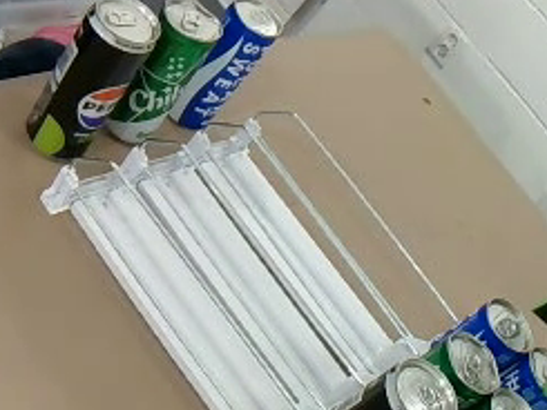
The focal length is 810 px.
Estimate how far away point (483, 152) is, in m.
1.14
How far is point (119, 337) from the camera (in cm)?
56.5
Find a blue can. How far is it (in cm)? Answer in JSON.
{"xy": [498, 321], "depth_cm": 63.7}
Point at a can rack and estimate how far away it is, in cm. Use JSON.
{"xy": [248, 299], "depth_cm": 66.2}
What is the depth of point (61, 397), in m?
0.51
